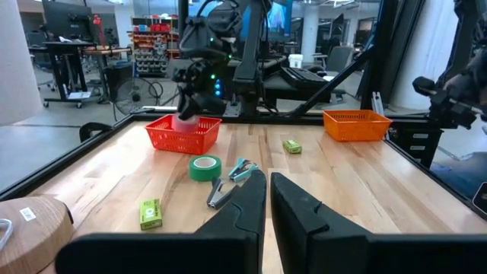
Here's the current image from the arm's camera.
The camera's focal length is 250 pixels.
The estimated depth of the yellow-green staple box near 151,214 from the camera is 33.9 centimetres.
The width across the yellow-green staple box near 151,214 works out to 2.8 centimetres.
